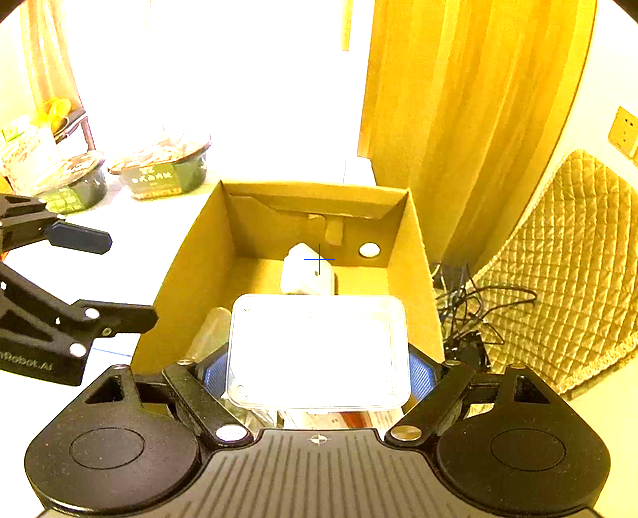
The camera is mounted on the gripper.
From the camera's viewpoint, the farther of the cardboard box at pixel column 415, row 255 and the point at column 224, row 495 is the cardboard box at pixel column 415, row 255.
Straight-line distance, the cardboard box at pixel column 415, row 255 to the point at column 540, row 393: 21 centimeters.
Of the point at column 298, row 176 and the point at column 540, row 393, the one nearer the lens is the point at column 540, row 393.
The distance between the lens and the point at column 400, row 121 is 52 centimeters.
